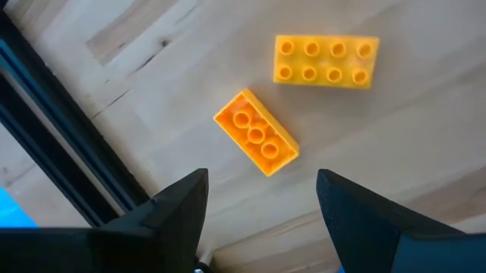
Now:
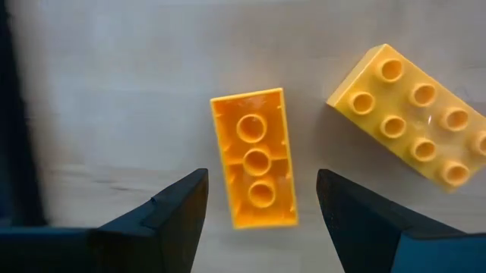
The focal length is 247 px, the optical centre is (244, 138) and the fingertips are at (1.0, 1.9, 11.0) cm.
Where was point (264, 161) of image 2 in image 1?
[259, 132]
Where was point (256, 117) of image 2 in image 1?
[240, 113]
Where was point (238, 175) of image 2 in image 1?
[252, 147]
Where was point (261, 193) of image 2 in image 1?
[270, 150]
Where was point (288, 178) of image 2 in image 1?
[277, 134]
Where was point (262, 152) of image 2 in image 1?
[255, 128]
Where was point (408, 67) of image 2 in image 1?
[294, 40]
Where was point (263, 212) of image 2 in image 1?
[277, 160]
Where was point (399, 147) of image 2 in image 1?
[322, 81]
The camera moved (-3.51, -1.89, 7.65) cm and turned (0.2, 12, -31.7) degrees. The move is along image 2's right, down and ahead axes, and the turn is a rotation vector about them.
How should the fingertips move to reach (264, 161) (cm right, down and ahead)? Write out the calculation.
Same point in image 1: (259, 132)
Lens distortion: small
Without the rotation = (259, 132) rotated by (-0.2, -12, 31.7) degrees = (210, 128)
Parallax in x = 210 − 264 = -54 px
Pixels from centre = 210 − 244 = -34 px
Depth = (focal length × move right − pixels from centre × move ahead) ÷ parallax = (247 × (-3.51) − (-34) × 7.65) ÷ (-54) = (-866.97 − (-260.1)) ÷ (-54) = -606.87 ÷ (-54) = 11.2 cm
Right of the camera = (x − centre x) × depth ÷ focal length = (264 − 244) × 11.2 ÷ 247 = 0.9 cm
Down from the camera = (y − centre y) × depth ÷ focal length = (161 − 138) × 11.2 ÷ 247 = 1.0 cm
From the fingertips = (right, down, depth) − fingertips = (0.9, 1.0, 11.2) − (1.0, 1.9, 11.0) = (-0.1, -0.9, 0.2) cm
Between the fingers? maybe
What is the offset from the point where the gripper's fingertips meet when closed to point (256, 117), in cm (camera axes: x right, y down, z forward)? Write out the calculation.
Same point in image 1: (240, 113)
Lens distortion: small
Without the rotation = (240, 113) rotated by (-0.2, -12, 31.7) degrees = (204, 101)
Parallax in x = 204 − 256 = -52 px
Pixels from centre = 204 − 244 = -40 px
Depth = (focal length × move right − pixels from centre × move ahead) ÷ parallax = (247 × (-3.51) − (-40) × 7.65) ÷ (-52) = (-866.97 − (-306)) ÷ (-52) = -560.97 ÷ (-52) = 10.8 cm
Right of the camera = (x − centre x) × depth ÷ focal length = (256 − 244) × 10.8 ÷ 247 = 0.5 cm
Down from the camera = (y − centre y) × depth ÷ focal length = (117 − 138) × 10.8 ÷ 247 = -0.9 cm
From the fingertips = (right, down, depth) − fingertips = (0.5, -0.9, 10.8) − (1.0, 1.9, 11.0) = (-0.5, -2.8, -0.2) cm
Between the fingers? no
